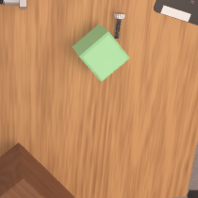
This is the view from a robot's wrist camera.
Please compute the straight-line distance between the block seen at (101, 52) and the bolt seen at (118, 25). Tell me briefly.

~2.8 centimeters

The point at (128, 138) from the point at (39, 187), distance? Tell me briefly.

Best guess: 8.2 centimeters.

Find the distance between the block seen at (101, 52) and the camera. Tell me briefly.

22.0 centimeters or so.

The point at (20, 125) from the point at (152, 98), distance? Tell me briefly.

They're about 9.9 centimeters apart.

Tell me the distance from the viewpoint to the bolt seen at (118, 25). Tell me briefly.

The bolt seen at (118, 25) sits about 23.6 centimeters away.

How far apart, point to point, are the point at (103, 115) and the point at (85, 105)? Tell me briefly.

1.7 centimeters

